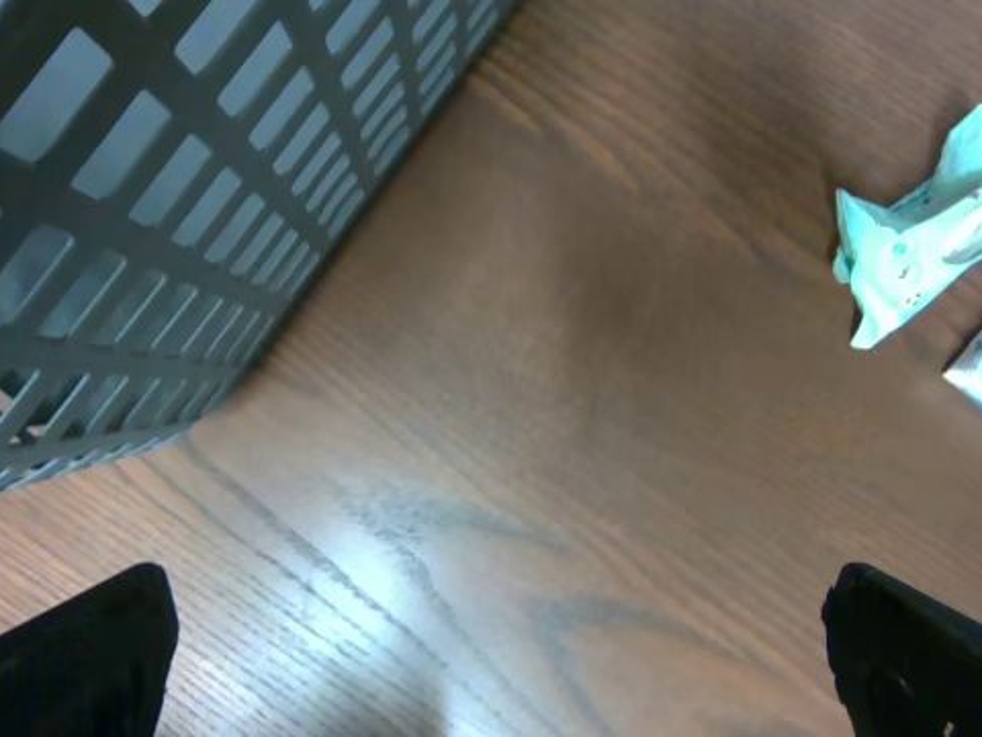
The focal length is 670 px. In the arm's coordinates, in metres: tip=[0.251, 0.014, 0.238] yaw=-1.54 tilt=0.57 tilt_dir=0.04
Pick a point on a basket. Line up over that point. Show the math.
Basket: at (142, 244)
Where the gripper would land: (491, 491)
Gap right in the picture: about -0.091 m
Gap up in the picture: about 0.073 m
Picture right, in the arm's axes = (cos(yaw), sin(yaw)) = (cos(-1.54), sin(-1.54)) = (0.031, -1.000)
Picture up, in the arm's axes = (-sin(yaw), cos(yaw)) = (1.000, 0.031)
Move = gap right * picture right + gap up * picture up = -0.091 * (0.031, -1.000) + 0.073 * (1.000, 0.031) = (0.070, 0.093) m
Target = tip + move = (0.251, 0.014) + (0.070, 0.093) = (0.321, 0.107) m
Length of the move = sqrt(0.070^2 + 0.093^2) = 0.116 m
Lined up to begin with (within 0.02 m)? 0.116 >= 0.02, so no
